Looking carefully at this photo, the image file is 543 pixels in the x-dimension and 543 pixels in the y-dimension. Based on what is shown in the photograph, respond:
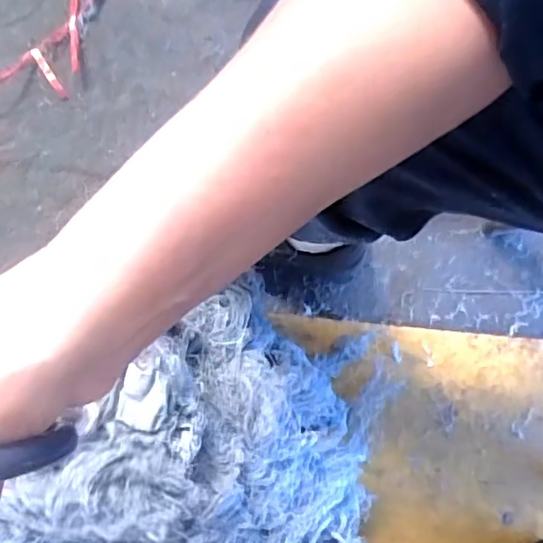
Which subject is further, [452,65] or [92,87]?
[92,87]

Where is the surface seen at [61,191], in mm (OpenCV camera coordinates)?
(-282, -107, 776)

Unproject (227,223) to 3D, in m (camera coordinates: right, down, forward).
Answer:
(-0.016, -0.017, 0.206)

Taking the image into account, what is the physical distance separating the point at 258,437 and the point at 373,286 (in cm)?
26.1

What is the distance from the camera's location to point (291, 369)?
0.67 m

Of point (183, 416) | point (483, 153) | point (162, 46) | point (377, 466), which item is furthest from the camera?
point (162, 46)

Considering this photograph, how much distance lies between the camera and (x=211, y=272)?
0.697ft

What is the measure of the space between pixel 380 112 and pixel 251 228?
65mm

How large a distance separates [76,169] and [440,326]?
51.8 centimetres

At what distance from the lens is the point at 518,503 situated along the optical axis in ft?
2.43

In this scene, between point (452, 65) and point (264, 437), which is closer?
point (452, 65)

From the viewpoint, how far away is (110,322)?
18.7 centimetres

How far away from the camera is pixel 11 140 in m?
0.78

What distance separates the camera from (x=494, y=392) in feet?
2.48

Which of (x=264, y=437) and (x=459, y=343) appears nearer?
(x=264, y=437)

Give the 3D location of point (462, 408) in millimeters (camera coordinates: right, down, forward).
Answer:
(234, 167, 748)

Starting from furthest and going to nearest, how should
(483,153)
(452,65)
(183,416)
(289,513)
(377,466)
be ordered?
(377,466) > (289,513) > (183,416) > (483,153) > (452,65)

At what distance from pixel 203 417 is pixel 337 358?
226 millimetres

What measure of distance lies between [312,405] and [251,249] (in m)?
0.47

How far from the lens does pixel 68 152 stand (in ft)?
2.55

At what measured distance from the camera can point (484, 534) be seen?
73.0cm

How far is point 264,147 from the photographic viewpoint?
0.20 m

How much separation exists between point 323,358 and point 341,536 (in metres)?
0.20
